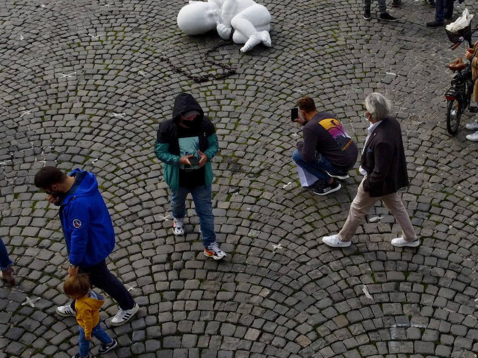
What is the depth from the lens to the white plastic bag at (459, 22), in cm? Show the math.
Opposite edges: (446, 30), (469, 10)
Real size across the view: about 37.1 cm
Size in pixels = sqrt((469 - 446)^2 + (30 - 10)^2) = 30 px
Focal length: about 700 px
Distance = focal length * real size / size in pixels = 700 * 37.1 / 30 = 865.7 cm
